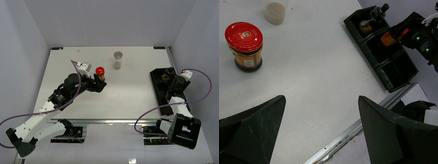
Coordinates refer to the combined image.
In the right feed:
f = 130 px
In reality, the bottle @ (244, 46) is 67 millimeters wide.
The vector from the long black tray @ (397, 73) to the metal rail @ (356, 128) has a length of 360 millimeters.
